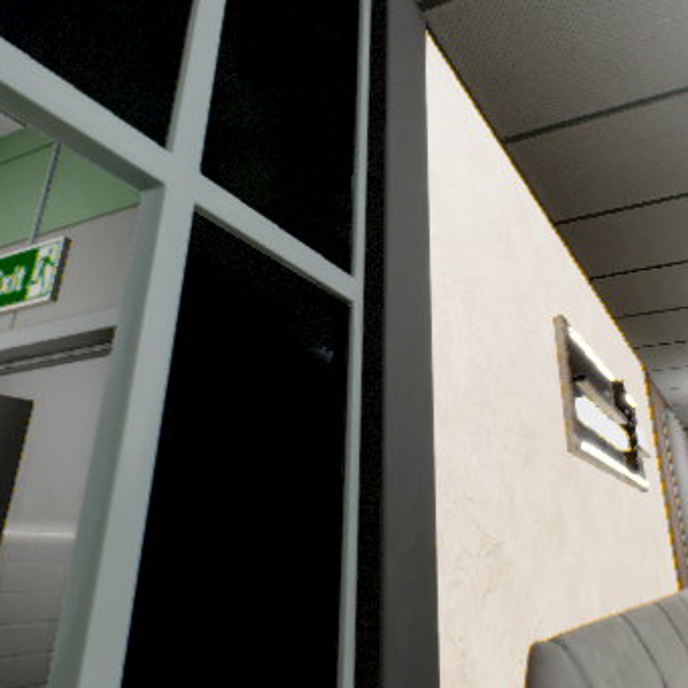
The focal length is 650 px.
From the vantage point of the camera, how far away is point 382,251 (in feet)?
5.99

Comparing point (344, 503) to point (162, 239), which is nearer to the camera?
point (162, 239)

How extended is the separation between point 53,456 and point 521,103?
3689 millimetres

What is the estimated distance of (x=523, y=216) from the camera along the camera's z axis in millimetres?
3403

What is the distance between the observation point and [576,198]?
3642mm

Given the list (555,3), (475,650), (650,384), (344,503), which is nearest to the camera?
(344,503)

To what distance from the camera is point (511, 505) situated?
2.50m

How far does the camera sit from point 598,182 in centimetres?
346

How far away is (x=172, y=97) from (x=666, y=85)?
236cm

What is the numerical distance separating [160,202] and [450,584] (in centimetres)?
136

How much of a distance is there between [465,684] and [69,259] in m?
2.08

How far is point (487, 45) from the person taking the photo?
2.50 meters

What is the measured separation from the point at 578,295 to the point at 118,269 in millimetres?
3152

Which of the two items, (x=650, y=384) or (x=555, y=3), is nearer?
(x=555, y=3)

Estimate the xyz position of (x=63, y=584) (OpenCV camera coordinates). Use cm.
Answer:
(-176, 148, 455)

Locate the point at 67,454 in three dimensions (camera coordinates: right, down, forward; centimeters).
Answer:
(-182, 70, 464)

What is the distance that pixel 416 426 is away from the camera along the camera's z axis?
1.82 meters

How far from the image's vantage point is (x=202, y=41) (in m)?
1.35

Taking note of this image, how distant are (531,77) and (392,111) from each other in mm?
1059

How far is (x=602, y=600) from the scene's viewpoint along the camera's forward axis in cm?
355

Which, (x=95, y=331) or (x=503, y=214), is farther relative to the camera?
(x=503, y=214)

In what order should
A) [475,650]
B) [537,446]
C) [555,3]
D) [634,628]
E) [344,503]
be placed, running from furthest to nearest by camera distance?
[634,628], [537,446], [555,3], [475,650], [344,503]

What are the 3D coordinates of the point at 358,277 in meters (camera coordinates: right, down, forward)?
(0.05, -0.20, 1.81)
